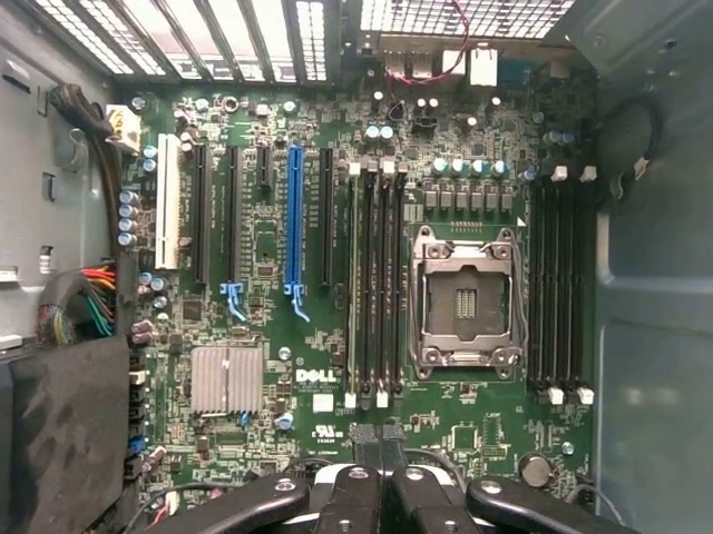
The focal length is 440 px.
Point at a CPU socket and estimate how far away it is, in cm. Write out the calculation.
Pixel: (464, 297)
Edge pixels: (466, 241), (466, 366)
Size in pixels = 366 - 241 = 125 px
Real size ≈ 8.4 cm
Distance = focal length * real size / size in pixels = 440 * 8.4 / 125 = 29.6 cm
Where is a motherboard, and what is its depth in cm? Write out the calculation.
Pixel: (354, 255)
Edge pixels: (139, 289), (588, 283)
Size in pixels = sqrt((588 - 139)^2 + (289 - 283)^2) = 449 px
Real size ≈ 30.0 cm
Distance = focal length * real size / size in pixels = 440 * 30.0 / 449 = 29.4 cm
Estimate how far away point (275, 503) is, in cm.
8.1
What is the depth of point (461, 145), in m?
0.301
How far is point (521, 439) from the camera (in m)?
0.301
